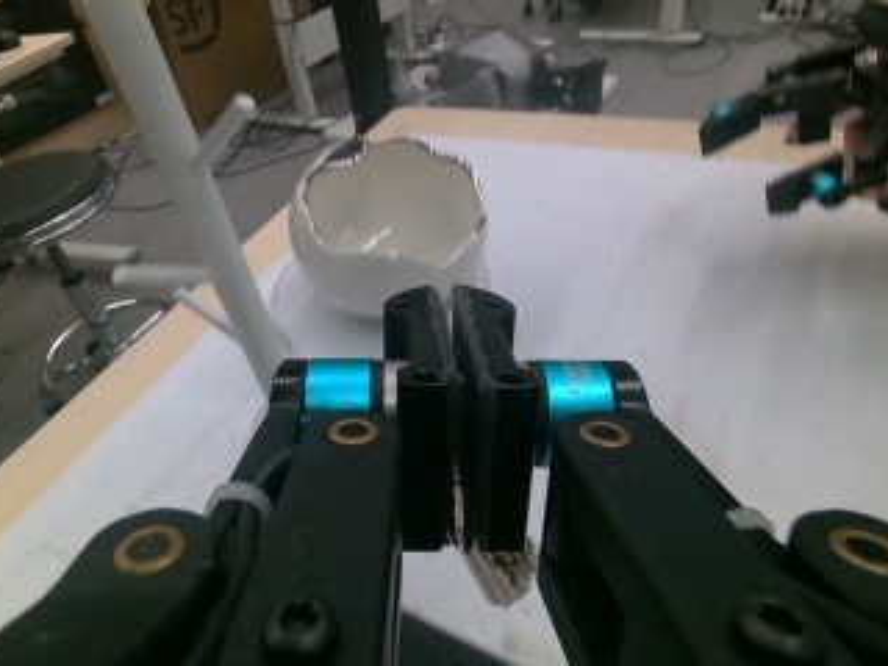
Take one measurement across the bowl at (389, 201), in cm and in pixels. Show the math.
True size ≈ 13.1 cm
Opposite edges: (293, 234), (484, 219)
Size in the image = sqrt((484 - 293)^2 + (234 - 219)^2) = 192 px
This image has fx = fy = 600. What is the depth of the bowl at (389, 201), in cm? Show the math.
Depth = focal length * true size / size in the image = 600 * 13.1 / 192 = 40.9 cm
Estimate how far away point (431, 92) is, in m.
2.185
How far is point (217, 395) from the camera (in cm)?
41.8
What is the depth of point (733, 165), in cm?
53.6
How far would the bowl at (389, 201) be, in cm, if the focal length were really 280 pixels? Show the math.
Depth = focal length * true size / size in the image = 280 * 13.1 / 192 = 19.1 cm
